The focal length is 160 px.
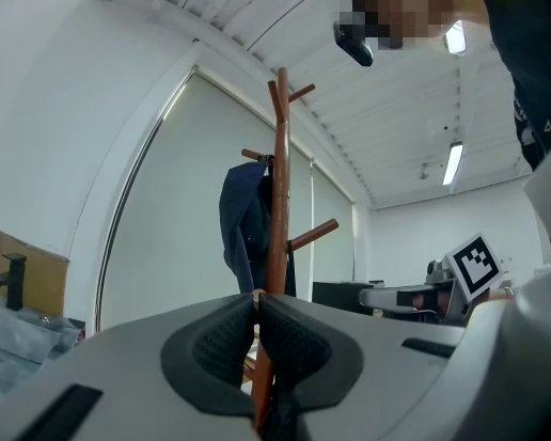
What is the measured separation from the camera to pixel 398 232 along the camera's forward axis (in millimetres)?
3595

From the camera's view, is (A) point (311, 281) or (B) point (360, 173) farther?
(B) point (360, 173)

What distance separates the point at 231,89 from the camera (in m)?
1.314

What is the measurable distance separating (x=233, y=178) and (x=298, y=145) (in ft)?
6.988

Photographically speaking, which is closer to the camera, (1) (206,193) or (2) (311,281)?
(1) (206,193)

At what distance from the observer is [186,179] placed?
0.959 m

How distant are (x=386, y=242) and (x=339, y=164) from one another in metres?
2.465

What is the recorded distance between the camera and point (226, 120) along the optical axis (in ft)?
4.266

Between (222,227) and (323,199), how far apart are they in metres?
2.451

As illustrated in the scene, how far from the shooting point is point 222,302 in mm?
88

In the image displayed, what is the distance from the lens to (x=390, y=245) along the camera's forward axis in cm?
363.3

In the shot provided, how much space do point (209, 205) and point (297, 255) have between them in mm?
1106

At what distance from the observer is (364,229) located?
353.0 cm

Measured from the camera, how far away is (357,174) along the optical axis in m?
3.313

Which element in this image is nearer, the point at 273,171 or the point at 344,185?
the point at 273,171

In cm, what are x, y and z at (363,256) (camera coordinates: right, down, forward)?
(195.4, 80.2, 335.8)

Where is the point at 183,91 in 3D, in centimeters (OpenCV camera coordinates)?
(-74.2, -108.4, 98.2)

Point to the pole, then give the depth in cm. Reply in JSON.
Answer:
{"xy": [280, 191], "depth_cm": 29.5}
